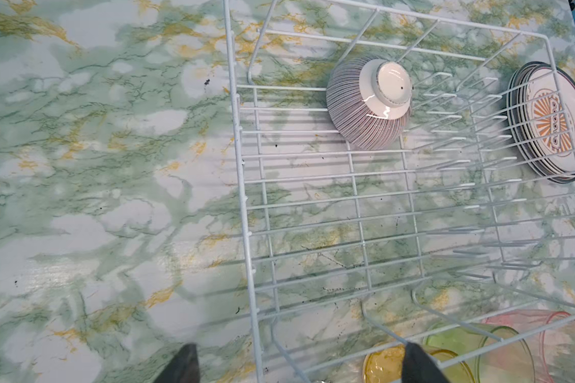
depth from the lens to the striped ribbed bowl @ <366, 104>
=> 38.0 centimeters, roughly.
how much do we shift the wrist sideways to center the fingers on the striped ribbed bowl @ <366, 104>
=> It's 7.9 centimeters right.
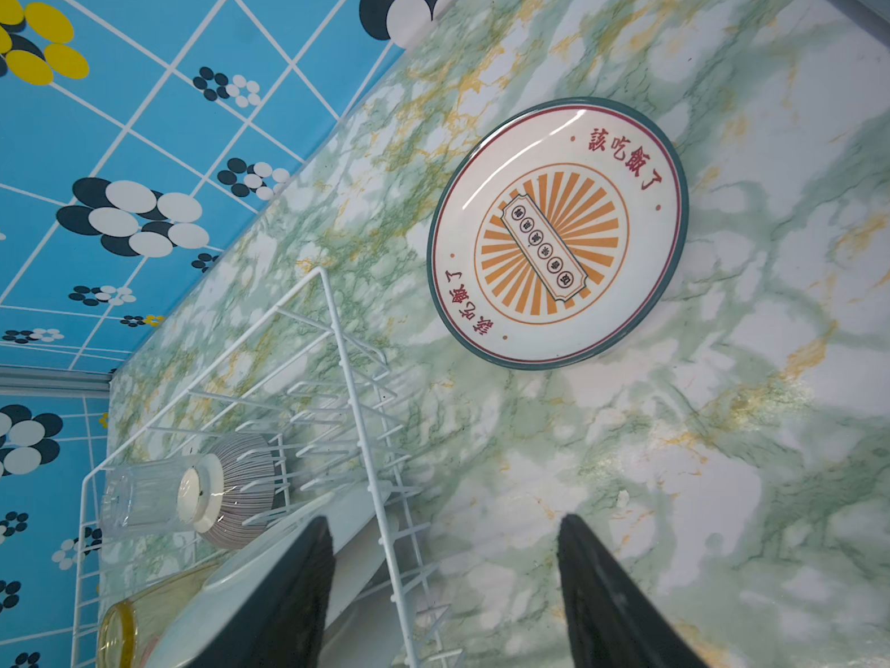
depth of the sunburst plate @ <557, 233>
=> 29.3 centimeters, roughly.
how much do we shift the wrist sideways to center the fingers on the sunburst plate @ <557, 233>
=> It's 9.1 centimeters right.
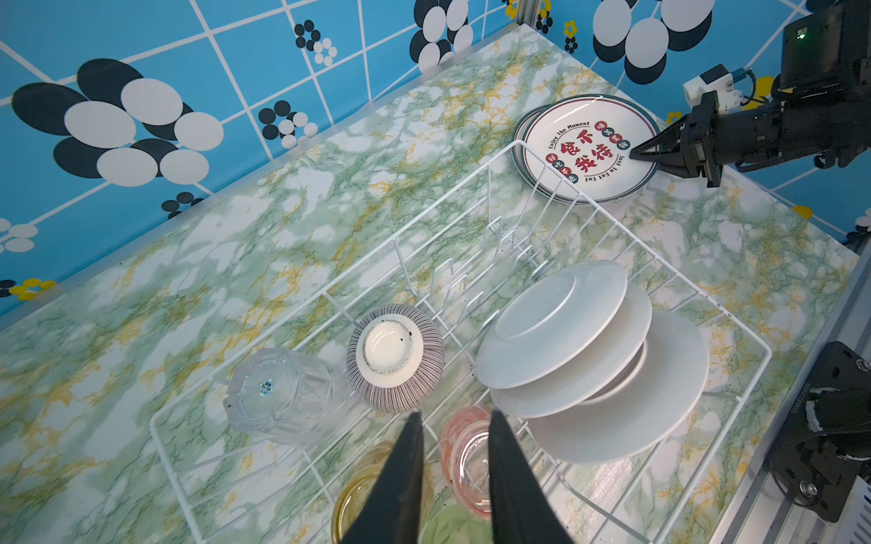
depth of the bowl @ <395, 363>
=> 29.9 centimeters, roughly.
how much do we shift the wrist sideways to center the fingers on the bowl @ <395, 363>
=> It's 5.5 centimeters left.
